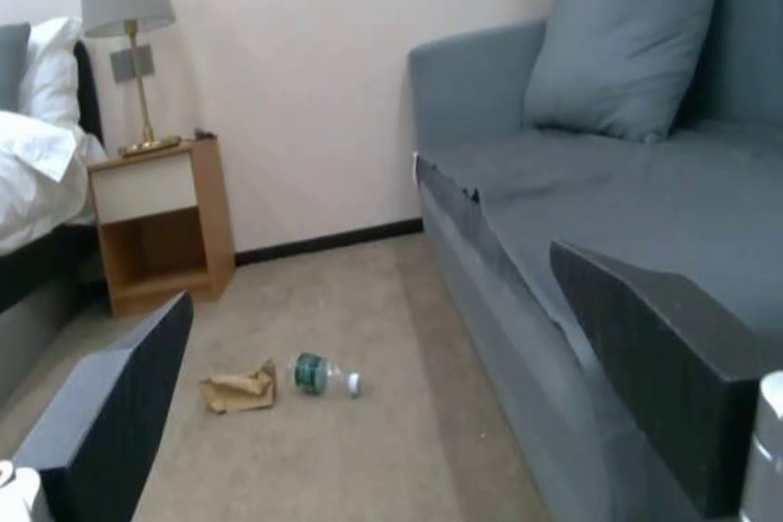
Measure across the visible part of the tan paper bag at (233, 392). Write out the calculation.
True size ≈ 16.6 cm
Endpoints: (205, 401), (276, 381)
Size in pixels = √((276 − 205)² + (401 − 381)²) = 74 px
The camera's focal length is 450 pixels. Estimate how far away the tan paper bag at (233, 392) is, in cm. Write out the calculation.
Distance from the camera = focal length × true size / size in pixels = 450 × 16.6 / 74 = 100.9 cm
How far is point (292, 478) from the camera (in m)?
0.794
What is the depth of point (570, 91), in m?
1.252
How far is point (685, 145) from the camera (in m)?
0.896
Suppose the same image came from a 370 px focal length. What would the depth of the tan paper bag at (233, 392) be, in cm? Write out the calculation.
Distance from the camera = focal length × true size / size in pixels = 370 × 16.6 / 74 = 83.0 cm
